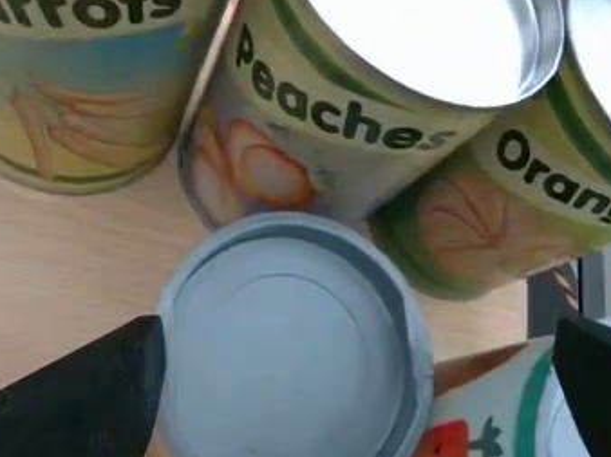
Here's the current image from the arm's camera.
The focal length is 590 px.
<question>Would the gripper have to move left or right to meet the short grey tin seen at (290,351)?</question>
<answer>left</answer>
